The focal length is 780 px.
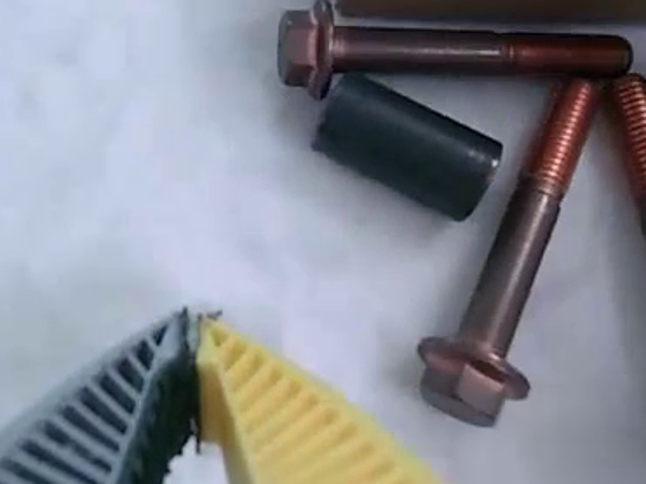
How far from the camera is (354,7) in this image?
0.565 ft

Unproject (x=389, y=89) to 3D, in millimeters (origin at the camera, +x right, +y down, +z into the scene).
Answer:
(13, -31, 160)

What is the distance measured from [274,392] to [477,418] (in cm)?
4.8

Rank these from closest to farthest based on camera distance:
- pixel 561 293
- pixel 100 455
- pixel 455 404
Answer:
pixel 100 455, pixel 455 404, pixel 561 293

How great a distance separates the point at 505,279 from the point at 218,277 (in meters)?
0.056

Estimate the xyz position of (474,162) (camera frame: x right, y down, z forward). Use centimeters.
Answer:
(2.9, -1.5, 15.5)

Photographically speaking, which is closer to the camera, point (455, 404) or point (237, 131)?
point (455, 404)

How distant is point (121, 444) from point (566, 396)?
0.318 feet

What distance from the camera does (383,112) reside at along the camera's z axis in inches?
6.13

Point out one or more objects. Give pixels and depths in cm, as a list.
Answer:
- black sleeve (406, 147): 15.5 cm

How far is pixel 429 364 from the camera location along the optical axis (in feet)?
0.492

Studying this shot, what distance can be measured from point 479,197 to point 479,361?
1.23 inches

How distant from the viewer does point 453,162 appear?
155 mm

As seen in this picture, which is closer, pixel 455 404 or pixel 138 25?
pixel 455 404

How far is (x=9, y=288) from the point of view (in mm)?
155

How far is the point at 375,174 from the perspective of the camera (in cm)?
16.0

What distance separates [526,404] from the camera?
162 millimetres

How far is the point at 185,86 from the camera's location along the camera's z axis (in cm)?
17.0
